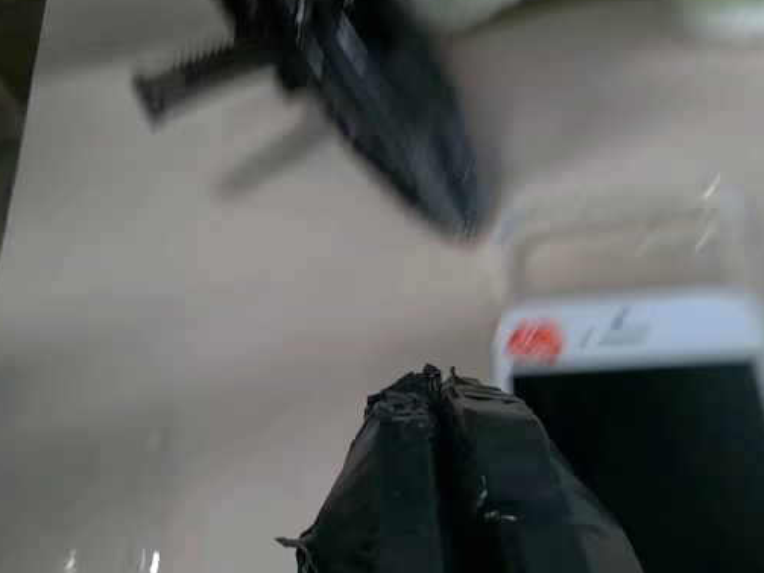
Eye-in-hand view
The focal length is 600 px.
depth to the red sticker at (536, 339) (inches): 5.9
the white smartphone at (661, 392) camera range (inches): 5.3
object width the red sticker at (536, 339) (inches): 0.5
